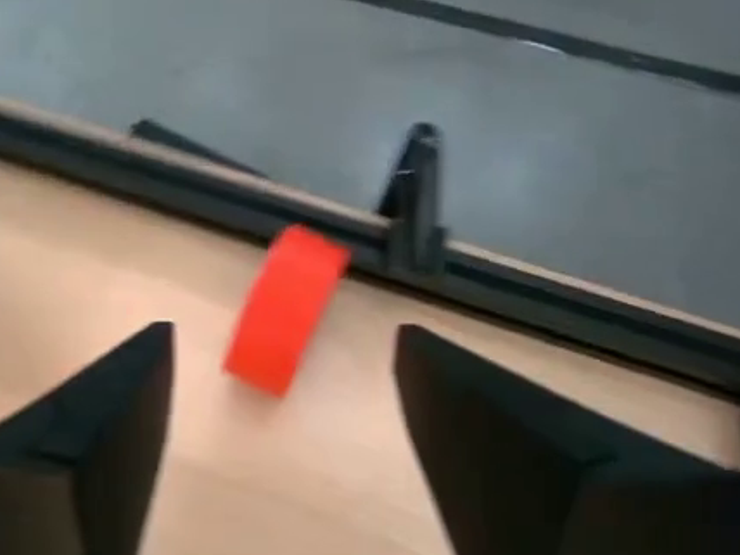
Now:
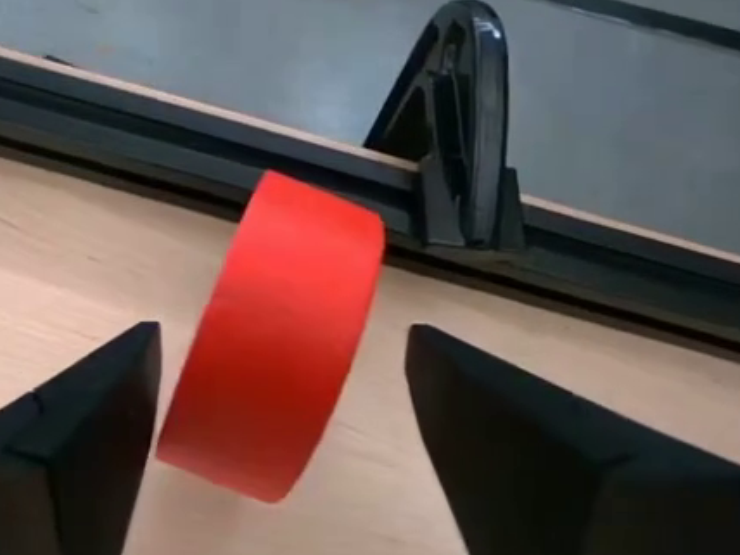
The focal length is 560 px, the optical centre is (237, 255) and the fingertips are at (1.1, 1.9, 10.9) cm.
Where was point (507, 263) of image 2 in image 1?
[434, 285]
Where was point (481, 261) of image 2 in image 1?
[419, 283]
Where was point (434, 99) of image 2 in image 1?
[404, 183]
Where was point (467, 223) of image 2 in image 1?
[412, 260]
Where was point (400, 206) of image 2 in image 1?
[375, 247]
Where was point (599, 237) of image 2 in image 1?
[495, 271]
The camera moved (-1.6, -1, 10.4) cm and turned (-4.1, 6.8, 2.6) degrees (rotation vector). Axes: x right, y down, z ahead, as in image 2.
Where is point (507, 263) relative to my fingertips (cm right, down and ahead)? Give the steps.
Match in image 1: (434, 285)
Lens distortion: small
Without the rotation = (434, 285) rotated by (4.1, -6.8, -2.6) degrees = (362, 237)
Parallax in x = 362 − 507 = -145 px
Pixels from centre = 362 − 237 = 125 px
Depth = (focal length × move right − pixels from centre × move ahead) / parallax = (560 × (-1.6) − 125 × 10.4) / (-145) = (-896 − 1300) / (-145) = -2196 / (-145) = 15.1 cm
Right of the camera = (x − centre x) × depth / focal length = (507 − 237) × 15.1 / 560 = 7.3 cm
Down from the camera = (y − centre y) × depth / focal length = (263 − 255) × 15.1 / 560 = 0.2 cm
From the fingertips = (right, down, depth) − fingertips = (7.3, 0.2, 15.1) − (1.1, 1.9, 10.9) = (6.2, -1.7, 4.2) cm
Would the fingertips close on that exact spot? no
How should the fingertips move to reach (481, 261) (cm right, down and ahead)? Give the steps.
Match in image 1: (419, 283)
Lens distortion: small
Without the rotation = (419, 283) rotated by (4.1, -6.8, -2.6) degrees = (348, 236)
Parallax in x = 348 − 481 = -133 px
Pixels from centre = 348 − 237 = 111 px
Depth = (focal length × move right − pixels from centre × move ahead) / parallax = (560 × (-1.6) − 111 × 10.4) / (-133) = (-896 − 1154.4) / (-133) = -2050.4 / (-133) = 15.4 cm
Right of the camera = (x − centre x) × depth / focal length = (481 − 237) × 15.4 / 560 = 6.7 cm
Down from the camera = (y − centre y) × depth / focal length = (261 − 255) × 15.4 / 560 = 0.2 cm
From the fingertips = (right, down, depth) − fingertips = (6.7, 0.2, 15.4) − (1.1, 1.9, 10.9) = (5.6, -1.7, 4.5) cm
Would the fingertips close on that exact spot? no
